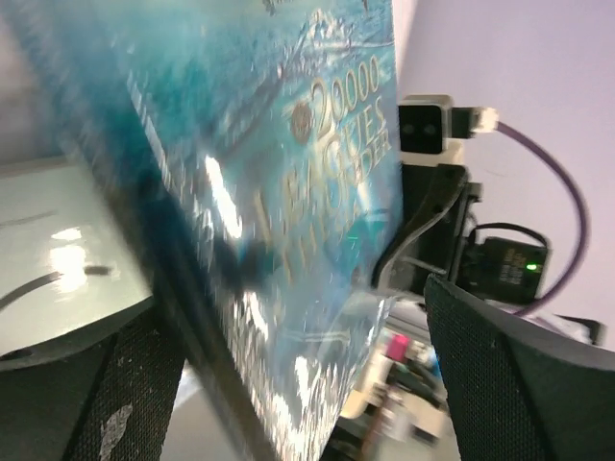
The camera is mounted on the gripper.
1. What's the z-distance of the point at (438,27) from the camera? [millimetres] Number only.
720
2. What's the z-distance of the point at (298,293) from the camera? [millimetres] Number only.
133
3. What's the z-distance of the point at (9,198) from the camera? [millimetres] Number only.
175
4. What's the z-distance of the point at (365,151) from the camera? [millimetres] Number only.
176
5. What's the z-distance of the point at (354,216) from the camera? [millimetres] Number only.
172
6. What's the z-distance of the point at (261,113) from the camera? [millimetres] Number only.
106
